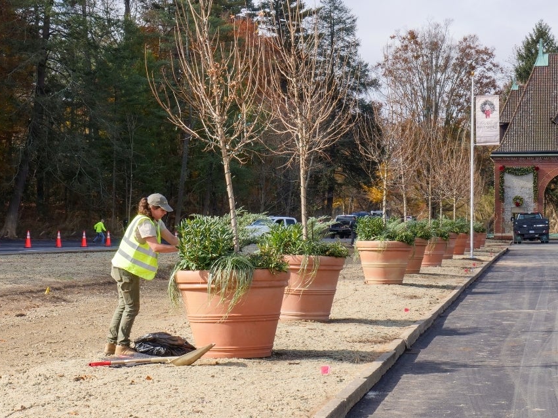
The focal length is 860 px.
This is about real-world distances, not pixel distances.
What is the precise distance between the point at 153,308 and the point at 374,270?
5429mm

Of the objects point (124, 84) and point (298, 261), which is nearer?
point (298, 261)

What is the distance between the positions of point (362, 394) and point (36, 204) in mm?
43467

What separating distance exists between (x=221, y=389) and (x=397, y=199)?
3829 centimetres

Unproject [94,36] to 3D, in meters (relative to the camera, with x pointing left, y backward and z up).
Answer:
(9.34, -43.69, 8.73)

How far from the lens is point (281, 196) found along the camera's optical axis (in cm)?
5377

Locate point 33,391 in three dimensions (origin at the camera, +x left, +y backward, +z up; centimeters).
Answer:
(198, -697, -147)

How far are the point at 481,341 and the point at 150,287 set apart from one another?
10036 mm

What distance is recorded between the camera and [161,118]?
51.0m

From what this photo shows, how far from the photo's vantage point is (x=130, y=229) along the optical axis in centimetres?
914

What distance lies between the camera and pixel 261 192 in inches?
2108

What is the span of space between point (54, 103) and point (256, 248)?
3379 cm

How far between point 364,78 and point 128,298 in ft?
151

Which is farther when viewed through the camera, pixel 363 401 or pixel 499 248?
pixel 499 248

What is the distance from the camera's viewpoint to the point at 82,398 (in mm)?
6683

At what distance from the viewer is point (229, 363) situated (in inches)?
327

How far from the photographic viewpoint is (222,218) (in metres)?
9.53

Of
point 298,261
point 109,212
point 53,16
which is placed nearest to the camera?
point 298,261

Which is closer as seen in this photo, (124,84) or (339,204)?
(124,84)

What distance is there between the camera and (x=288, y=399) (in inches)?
268

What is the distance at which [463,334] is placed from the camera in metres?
11.7

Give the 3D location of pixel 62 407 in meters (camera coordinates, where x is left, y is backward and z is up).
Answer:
(1.60, -6.39, -1.47)

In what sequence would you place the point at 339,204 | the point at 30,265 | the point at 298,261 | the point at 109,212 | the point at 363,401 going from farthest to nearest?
the point at 339,204 > the point at 109,212 > the point at 30,265 > the point at 298,261 > the point at 363,401
